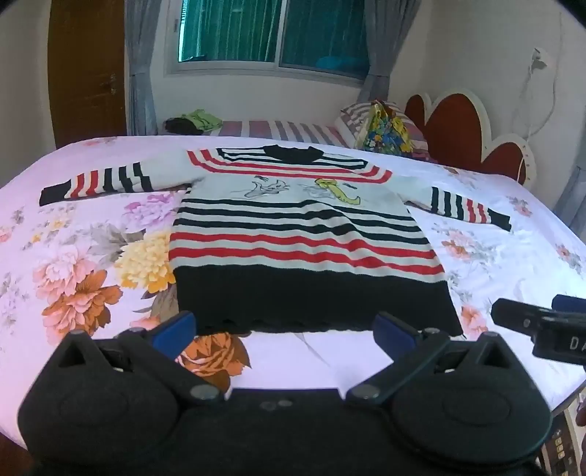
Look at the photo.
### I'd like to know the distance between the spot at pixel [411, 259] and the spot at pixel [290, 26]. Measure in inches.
85.1 inches

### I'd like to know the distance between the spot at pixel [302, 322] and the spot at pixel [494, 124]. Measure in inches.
67.3 inches

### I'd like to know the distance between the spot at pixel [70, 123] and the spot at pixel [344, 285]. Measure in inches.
106.1 inches

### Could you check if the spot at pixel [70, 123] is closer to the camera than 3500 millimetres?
Yes

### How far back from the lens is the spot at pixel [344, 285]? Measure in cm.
34.4 centimetres

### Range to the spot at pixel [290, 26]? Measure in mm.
1619 millimetres

